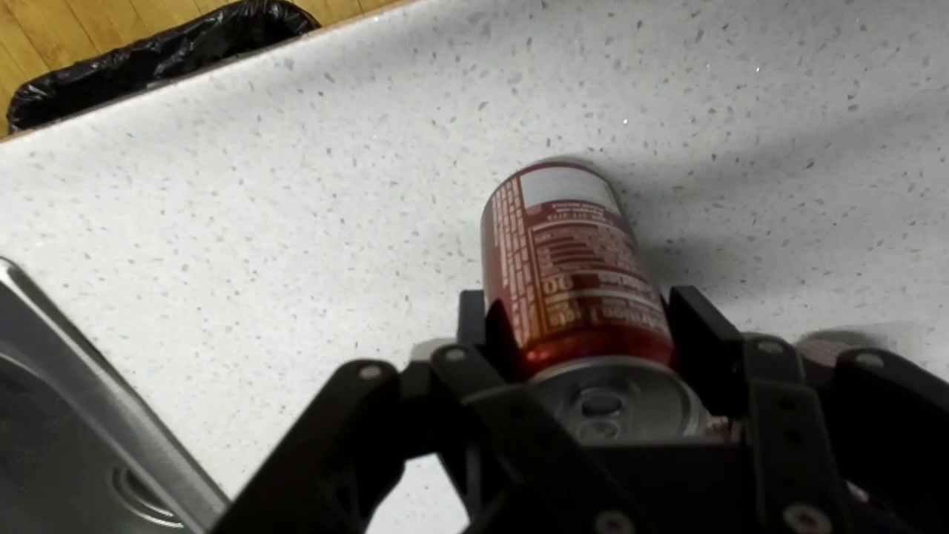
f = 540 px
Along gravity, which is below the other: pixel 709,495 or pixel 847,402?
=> It's pixel 847,402.
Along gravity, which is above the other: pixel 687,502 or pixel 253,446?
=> Pixel 687,502 is higher.
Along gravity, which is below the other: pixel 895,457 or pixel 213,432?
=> It's pixel 213,432.
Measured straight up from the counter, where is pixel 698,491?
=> It's 14.9 cm up.
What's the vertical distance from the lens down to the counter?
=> The camera is at 20.2 cm.
